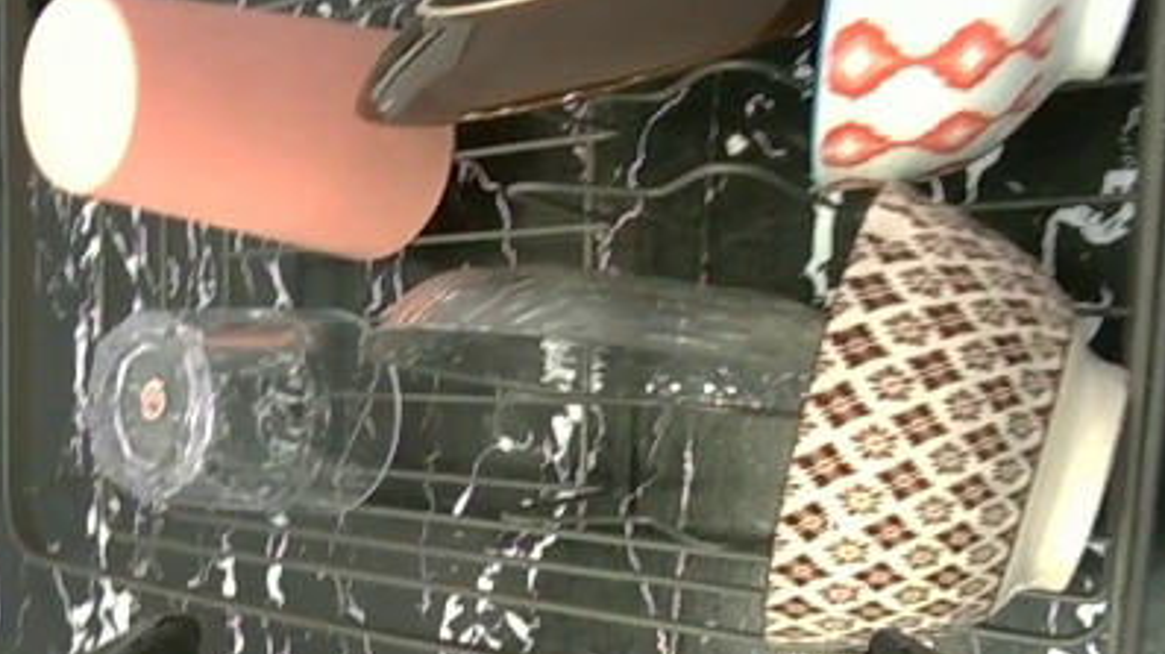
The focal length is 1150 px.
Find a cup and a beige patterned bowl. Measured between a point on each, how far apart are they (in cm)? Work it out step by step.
Cup: pixel (206, 112), depth ≈ 35.2 cm
Beige patterned bowl: pixel (963, 414), depth ≈ 23.1 cm
Gap in the image plane ≈ 21.2 cm
Depth gap = 35.2 - 23.1 = 12.1 cm
Distance = √(gap in the image plane² + depth gap²) = √(21.2² + 12.1²) = 24.4 cm
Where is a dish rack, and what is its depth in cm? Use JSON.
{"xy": [564, 532], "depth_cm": 43.2}
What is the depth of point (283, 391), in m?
0.414
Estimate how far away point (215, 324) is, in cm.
40.4
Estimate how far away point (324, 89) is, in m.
0.380
